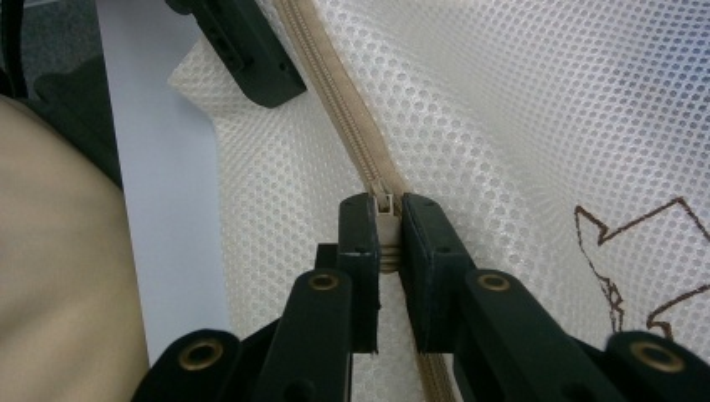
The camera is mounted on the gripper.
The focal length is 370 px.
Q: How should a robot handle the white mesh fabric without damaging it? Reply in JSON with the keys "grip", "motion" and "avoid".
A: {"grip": "light pinch on a flat fold of the fabric", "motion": "slow and smooth", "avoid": "snagging the holes or pulling hard on the mesh"}
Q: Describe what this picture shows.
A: A dark two-fingered gripper is at the tan zipper of a white mesh fabric item that has a brown line design on it.
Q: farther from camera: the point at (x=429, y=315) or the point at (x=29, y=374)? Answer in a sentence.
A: Looking at the point at (x=429, y=315) and the point at (x=29, y=374), the one further back is the point at (x=29, y=374).
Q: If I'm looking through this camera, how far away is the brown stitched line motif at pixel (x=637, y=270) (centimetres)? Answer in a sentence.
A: The camera is separated from the brown stitched line motif at pixel (x=637, y=270) by 14.2 centimeters.
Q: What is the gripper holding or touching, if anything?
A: The zipper's pull tab
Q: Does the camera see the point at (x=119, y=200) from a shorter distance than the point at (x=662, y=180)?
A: no
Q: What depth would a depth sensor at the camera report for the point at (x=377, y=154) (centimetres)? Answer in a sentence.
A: The estimated depth of the point at (x=377, y=154) from the camera is 10.8 centimeters.
